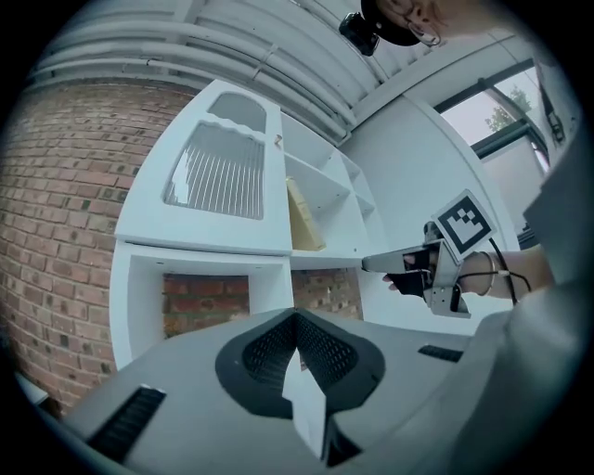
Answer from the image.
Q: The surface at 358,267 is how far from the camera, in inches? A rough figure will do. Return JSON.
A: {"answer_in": 34}
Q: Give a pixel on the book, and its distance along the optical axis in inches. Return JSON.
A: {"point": [303, 220], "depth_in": 14}
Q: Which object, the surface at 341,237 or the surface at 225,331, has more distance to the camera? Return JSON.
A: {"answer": "surface at 341,237"}
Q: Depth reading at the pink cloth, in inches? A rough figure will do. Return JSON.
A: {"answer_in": null}
